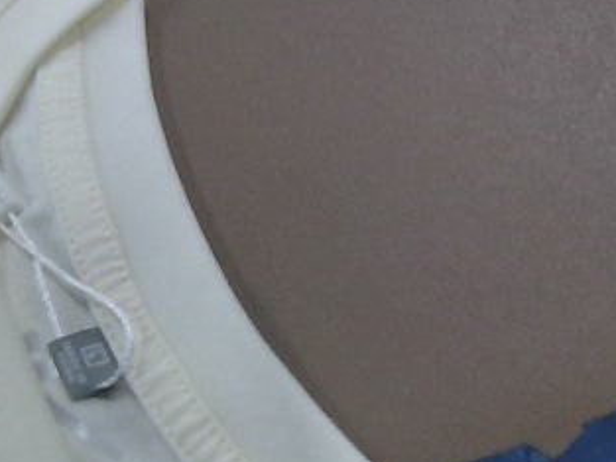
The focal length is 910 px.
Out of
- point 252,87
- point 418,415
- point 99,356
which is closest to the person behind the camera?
point 418,415

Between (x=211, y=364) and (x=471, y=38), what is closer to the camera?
(x=211, y=364)

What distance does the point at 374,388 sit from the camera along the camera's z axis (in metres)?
0.185

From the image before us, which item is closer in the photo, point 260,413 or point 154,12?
point 260,413

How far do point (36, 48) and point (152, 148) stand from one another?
46 millimetres

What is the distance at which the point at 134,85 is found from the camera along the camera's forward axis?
231 millimetres

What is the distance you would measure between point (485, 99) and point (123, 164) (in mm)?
86

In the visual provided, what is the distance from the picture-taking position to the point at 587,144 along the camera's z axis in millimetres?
195

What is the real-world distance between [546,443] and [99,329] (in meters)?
0.099

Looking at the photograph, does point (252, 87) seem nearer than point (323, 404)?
No

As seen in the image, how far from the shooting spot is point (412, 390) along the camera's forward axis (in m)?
0.182

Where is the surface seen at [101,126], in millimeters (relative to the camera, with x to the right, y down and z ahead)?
(-49, -25, 229)

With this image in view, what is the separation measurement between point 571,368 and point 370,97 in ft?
0.260

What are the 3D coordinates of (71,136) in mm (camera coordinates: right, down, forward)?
(-56, -22, 230)

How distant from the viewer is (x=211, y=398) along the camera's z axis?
0.190 m

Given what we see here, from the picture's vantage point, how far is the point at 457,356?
0.183 m

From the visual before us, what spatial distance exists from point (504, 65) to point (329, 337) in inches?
2.94

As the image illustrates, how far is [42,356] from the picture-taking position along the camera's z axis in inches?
8.10

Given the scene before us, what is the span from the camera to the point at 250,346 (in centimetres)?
19.3

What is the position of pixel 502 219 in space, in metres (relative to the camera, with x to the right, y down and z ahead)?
(0.042, -0.003, 0.193)

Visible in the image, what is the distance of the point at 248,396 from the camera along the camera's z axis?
18.8 centimetres

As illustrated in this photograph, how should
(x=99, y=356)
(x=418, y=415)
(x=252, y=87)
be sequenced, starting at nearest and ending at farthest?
1. (x=418, y=415)
2. (x=99, y=356)
3. (x=252, y=87)
